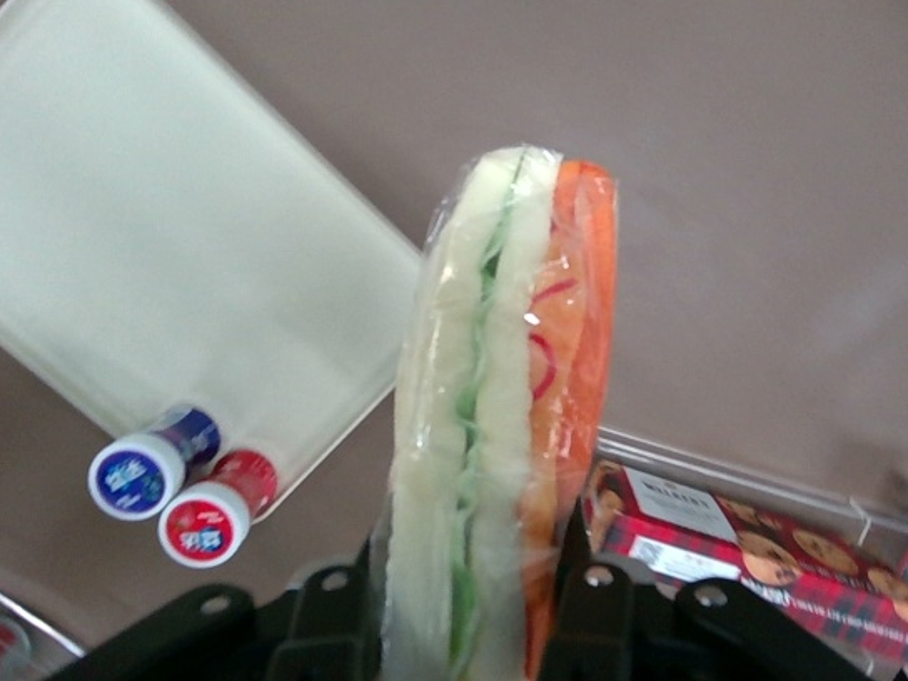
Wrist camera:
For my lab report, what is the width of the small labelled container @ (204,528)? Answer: Best guess: 4.9 cm.
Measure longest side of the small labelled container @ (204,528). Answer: Looks like 9.4 cm.
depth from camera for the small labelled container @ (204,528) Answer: Maybe 43.0 cm.
